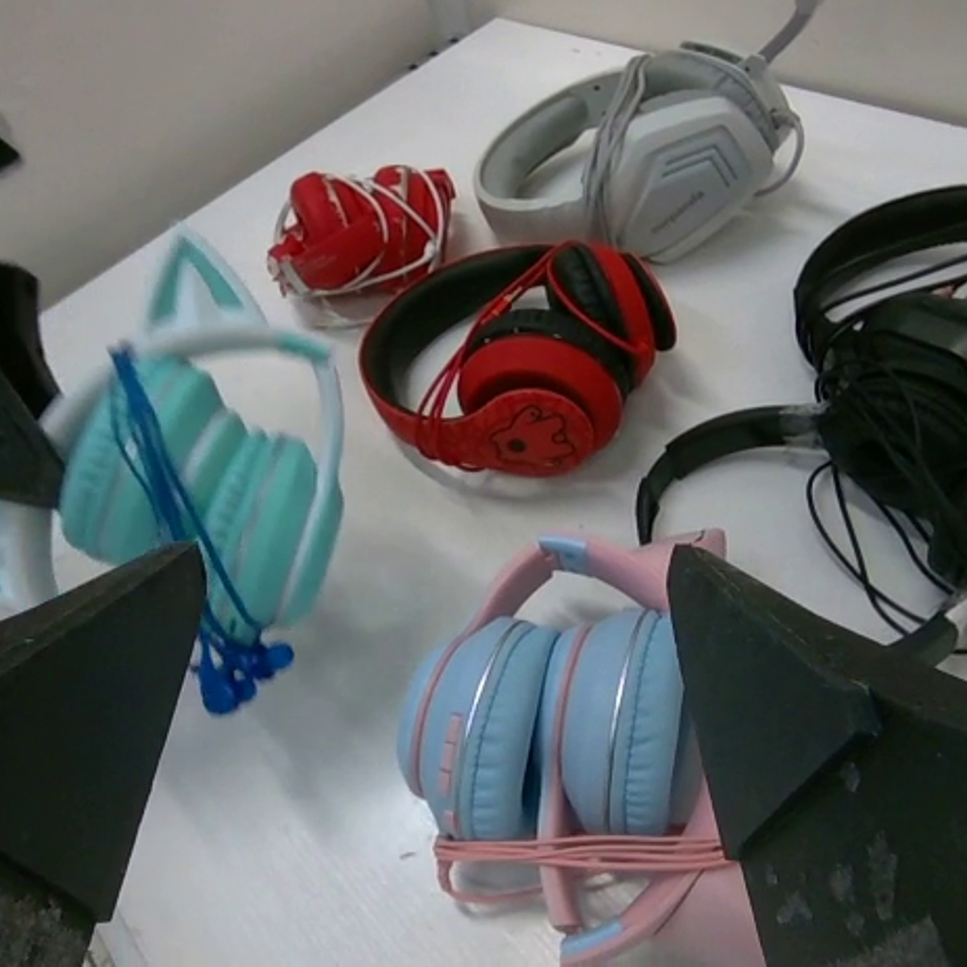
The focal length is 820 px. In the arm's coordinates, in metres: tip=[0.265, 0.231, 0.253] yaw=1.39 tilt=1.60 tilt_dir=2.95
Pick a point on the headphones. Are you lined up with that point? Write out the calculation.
Headphones: at (544, 376)
Spot straight below the gripper: (570, 863)
Error right in the picture ≈ 0.008 m (measured parallel to the ground, though from here the point appears left of the landing spot)
Error up in the picture ≈ 0.211 m
Picture right, in the arm's axes = (cos(yaw), sin(yaw)) = (cos(1.39), sin(1.39)) = (0.180, 0.984)
Picture up, in the arm's axes = (-sin(yaw), cos(yaw)) = (-0.984, 0.180)
Move = error right × picture right + error up × picture up = 0.008 × (0.180, 0.984) + 0.211 × (-0.984, 0.180) = (-0.206, 0.046) m
Goal = tip + move = (0.265, 0.231) + (-0.206, 0.046) = (0.059, 0.277) m
Distance to move = √((-0.206)² + 0.046²) = 0.211 m
Lined up (within 0.02 m)? 0.211 ≥ 0.02, so no
